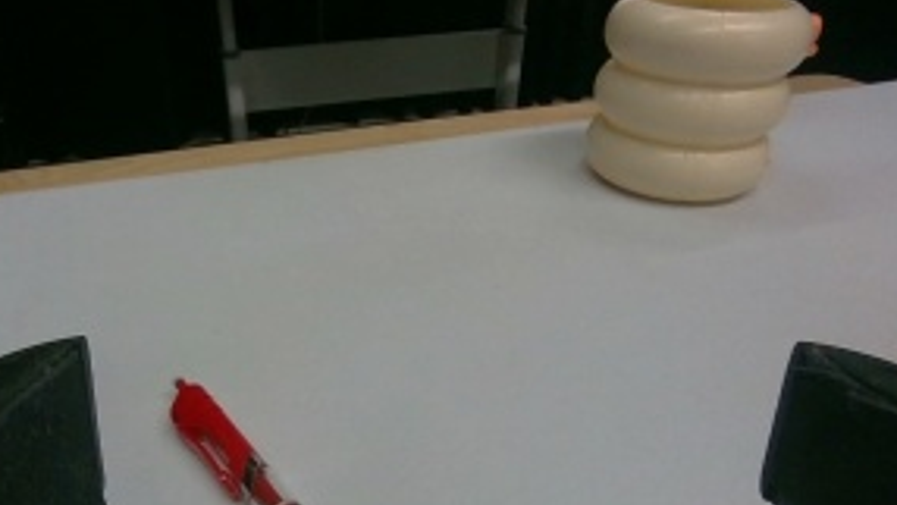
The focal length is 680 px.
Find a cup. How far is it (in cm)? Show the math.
Position in the image: (707, 42)
Endpoints: (600, 74), (785, 108)
Apparent size = √((785 - 600)² + (108 - 74)²) = 188 px
Actual size ≈ 9.7 cm
Depth = focal length × actual size / apparent size = 680 × 9.7 / 188 = 35.1 cm
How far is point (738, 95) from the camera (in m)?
0.344
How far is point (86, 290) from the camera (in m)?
0.314
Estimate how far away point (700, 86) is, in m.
0.345
